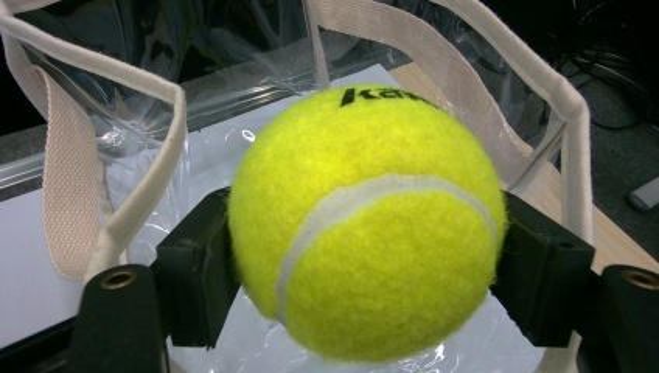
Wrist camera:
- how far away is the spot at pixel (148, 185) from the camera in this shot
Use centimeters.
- Around 10.6 centimeters.
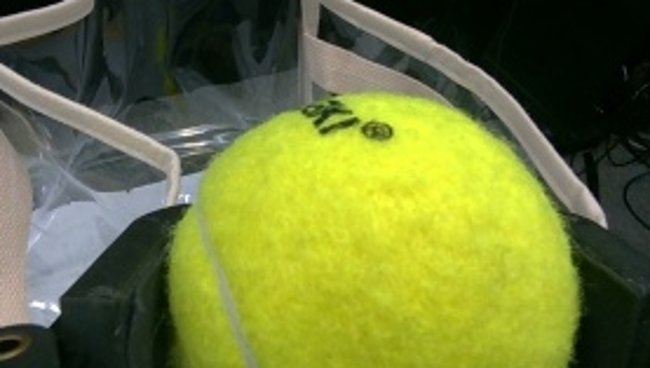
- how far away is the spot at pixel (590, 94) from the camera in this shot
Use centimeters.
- Around 149.0 centimeters.
